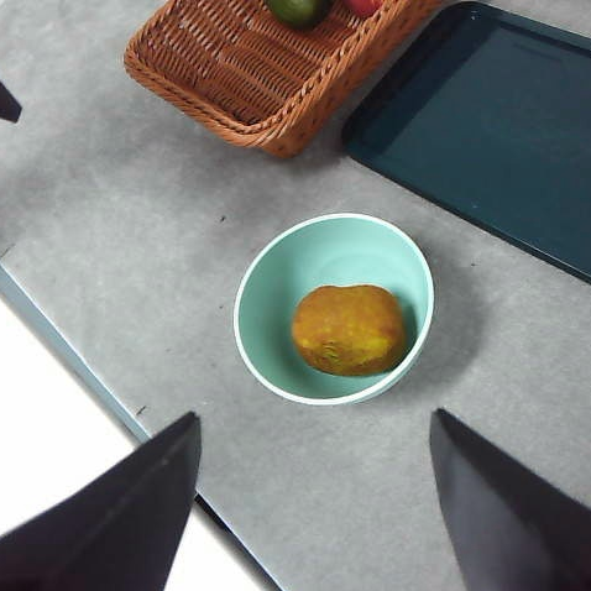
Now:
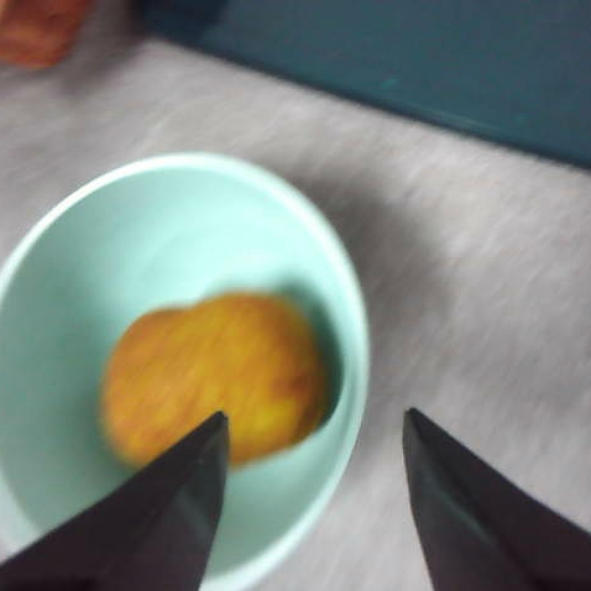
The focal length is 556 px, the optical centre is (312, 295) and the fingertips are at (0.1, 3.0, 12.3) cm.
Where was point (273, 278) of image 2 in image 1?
[390, 287]
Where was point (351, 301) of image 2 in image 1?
[430, 304]
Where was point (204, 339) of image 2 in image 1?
[352, 300]
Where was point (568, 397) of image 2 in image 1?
[536, 385]
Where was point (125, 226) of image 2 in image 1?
[318, 244]
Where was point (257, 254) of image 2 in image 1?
[383, 273]
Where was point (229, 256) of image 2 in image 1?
[367, 271]
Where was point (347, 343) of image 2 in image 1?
[422, 326]
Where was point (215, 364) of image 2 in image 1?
[356, 311]
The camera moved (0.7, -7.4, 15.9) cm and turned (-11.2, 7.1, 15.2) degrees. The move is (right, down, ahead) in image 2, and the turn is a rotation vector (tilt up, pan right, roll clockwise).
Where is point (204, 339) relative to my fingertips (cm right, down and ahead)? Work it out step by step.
In image 1: (352, 300)
Lens distortion: small
With the camera's turn undone = (352, 300) rotated by (11.2, -7.1, -15.2) degrees = (269, 190)
Disparity in y = 190 - 339 = -149 px
Pixels from centre = 190 - 295 = -105 px
Depth = (focal length × move down - pixels from centre × move ahead) / disparity = (556 × (-7.4) - (-105) × 15.9) / (-149) = (-4114.4 - (-1669.5)) / (-149) = -2444.9 / (-149) = 16.4 cm
Right of the camera = (x - centre x) × depth / focal length = (204 - 312) × 16.4 / 556 = -3.2 cm
Down from the camera = (y - centre y) × depth / focal length = (339 - 295) × 16.4 / 556 = 1.3 cm
From the fingertips = (right, down, depth) - fingertips = (-3.2, 1.3, 16.4) - (0.1, 3.0, 12.3) = (-3.3, -1.7, 4.1) cm
Is that point where the fingertips would close? no
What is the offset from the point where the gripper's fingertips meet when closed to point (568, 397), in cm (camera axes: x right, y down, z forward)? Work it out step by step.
In image 1: (536, 385)
Lens distortion: small
With the camera's turn undone = (536, 385) rotated by (11.2, -7.1, -15.2) degrees = (460, 225)
Disparity in y = 225 - 397 = -172 px
Pixels from centre = 225 - 295 = -70 px
Depth = (focal length × move down - pixels from centre × move ahead) / disparity = (556 × (-7.4) - (-70) × 15.9) / (-172) = (-4114.4 - (-1113)) / (-172) = -3001.4 / (-172) = 17.4 cm
Right of the camera = (x - centre x) × depth / focal length = (568 - 312) × 17.4 / 556 = 8.0 cm
Down from the camera = (y - centre y) × depth / focal length = (397 - 295) × 17.4 / 556 = 3.2 cm
From the fingertips = (right, down, depth) - fingertips = (8.0, 3.2, 17.4) - (0.1, 3.0, 12.3) = (7.9, 0.2, 5.1) cm
Is that point where the fingertips would close? no
